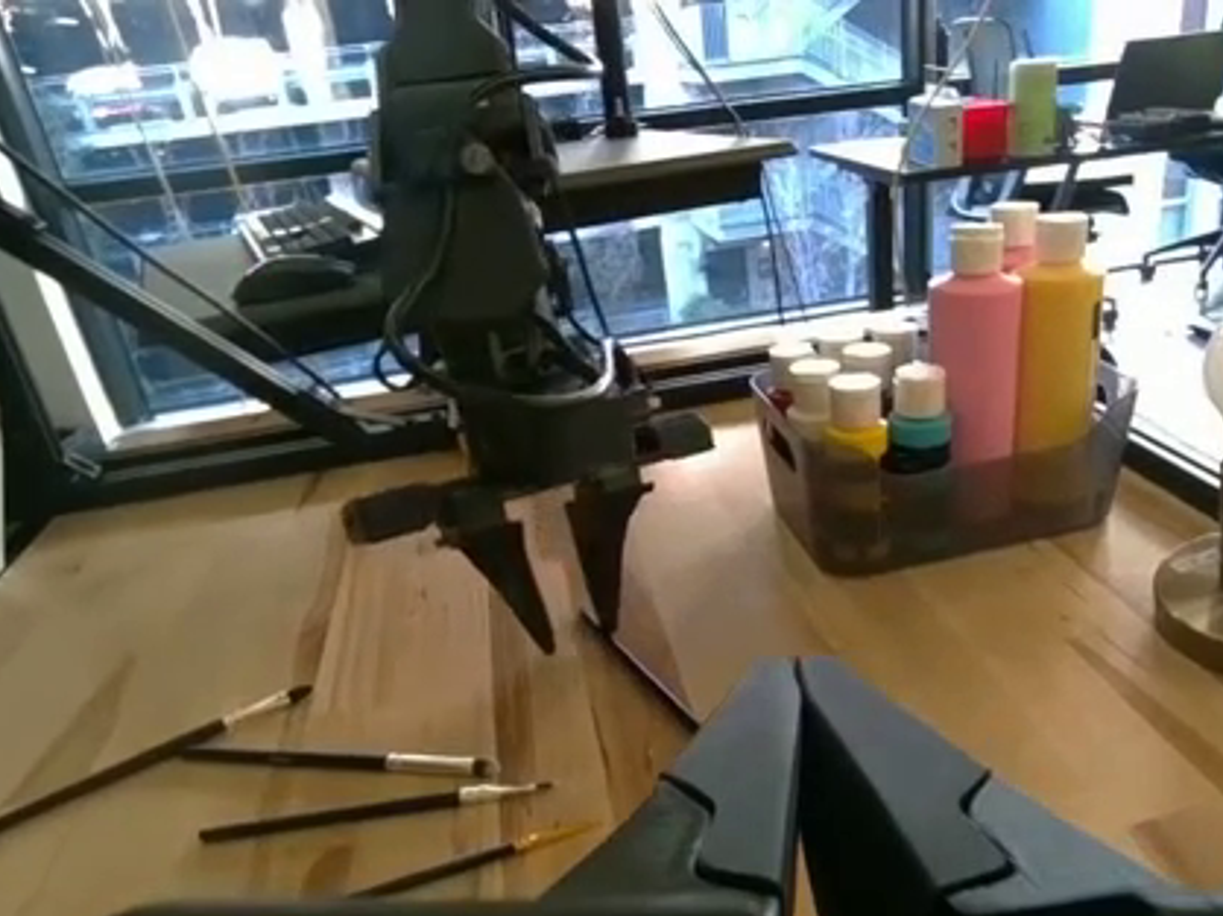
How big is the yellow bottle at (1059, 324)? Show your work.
Real size ~ 12.4 cm
Edge pixels: (1057, 447), (1062, 215)
Size in the image = sqrt((1062 - 1057)**2 + (447 - 215)**2) = 232 px
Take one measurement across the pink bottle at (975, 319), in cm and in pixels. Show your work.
Real size ~ 12.5 cm
Edge pixels: (975, 223), (975, 460)
Size in the image = 460 - 223 = 237 px
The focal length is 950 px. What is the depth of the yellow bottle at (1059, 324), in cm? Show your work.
Depth = focal length * real size / size in the image = 950 * 12.4 / 232 = 50.8 cm
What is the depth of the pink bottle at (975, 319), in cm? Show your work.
Depth = focal length * real size / size in the image = 950 * 12.5 / 237 = 50.1 cm
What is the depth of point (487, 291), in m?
0.37
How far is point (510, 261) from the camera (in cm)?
37.4
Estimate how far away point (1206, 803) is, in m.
0.35
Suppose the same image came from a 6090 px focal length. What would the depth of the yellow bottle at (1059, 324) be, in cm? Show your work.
Depth = focal length * real size / size in the image = 6090 * 12.4 / 232 = 325.5 cm
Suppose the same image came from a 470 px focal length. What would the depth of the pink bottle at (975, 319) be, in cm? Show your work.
Depth = focal length * real size / size in the image = 470 * 12.5 / 237 = 24.8 cm
